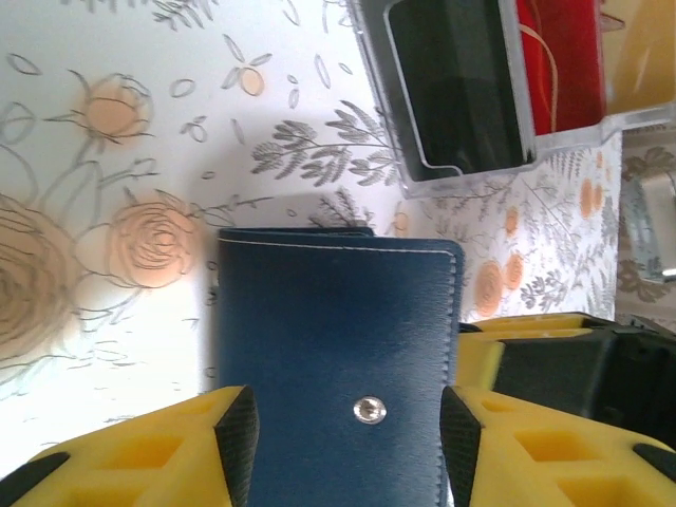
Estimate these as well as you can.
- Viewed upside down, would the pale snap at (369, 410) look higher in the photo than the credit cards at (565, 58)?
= yes
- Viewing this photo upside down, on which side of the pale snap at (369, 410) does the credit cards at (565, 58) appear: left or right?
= left
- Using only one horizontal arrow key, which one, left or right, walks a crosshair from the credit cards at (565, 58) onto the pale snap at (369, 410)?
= left
